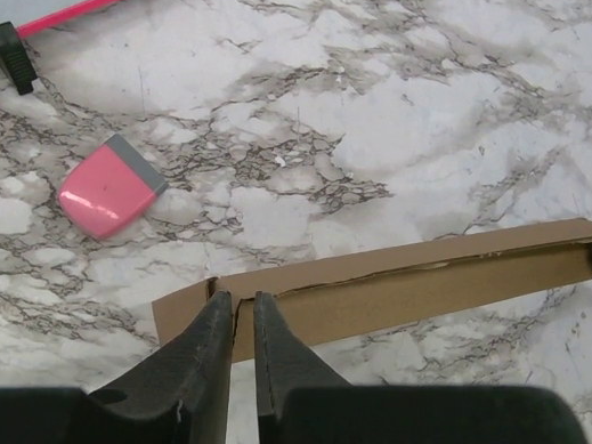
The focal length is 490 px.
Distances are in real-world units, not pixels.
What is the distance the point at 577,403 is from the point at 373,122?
28.1 centimetres

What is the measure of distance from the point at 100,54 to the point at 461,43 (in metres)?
0.301

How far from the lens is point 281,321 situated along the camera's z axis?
0.382 ft

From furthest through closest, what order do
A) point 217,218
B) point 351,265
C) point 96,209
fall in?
point 217,218
point 96,209
point 351,265

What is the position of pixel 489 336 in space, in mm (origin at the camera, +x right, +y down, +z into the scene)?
(148, 88, 385)

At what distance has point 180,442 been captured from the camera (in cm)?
5.5

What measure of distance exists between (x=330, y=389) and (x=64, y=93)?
0.309m

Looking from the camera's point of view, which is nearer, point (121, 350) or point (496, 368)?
point (121, 350)

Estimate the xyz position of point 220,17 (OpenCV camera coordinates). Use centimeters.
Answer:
(-5.3, -14.3, 34.9)

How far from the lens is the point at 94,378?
26.5cm

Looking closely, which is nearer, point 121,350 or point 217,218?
point 121,350

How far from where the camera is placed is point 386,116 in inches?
15.34

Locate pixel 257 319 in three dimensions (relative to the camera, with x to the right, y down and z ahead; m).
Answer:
(-0.009, 0.023, 0.118)

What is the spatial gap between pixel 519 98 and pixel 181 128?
310 millimetres

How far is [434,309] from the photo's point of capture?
21.4cm

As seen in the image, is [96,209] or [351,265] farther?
[96,209]

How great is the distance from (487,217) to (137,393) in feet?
1.254

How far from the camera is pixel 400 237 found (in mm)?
370

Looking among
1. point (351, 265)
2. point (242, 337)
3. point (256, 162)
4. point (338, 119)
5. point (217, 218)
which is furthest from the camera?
point (338, 119)

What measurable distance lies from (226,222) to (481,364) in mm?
222

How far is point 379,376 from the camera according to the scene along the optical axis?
0.338 meters

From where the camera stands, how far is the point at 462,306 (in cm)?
22.1

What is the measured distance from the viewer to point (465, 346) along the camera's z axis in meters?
0.373
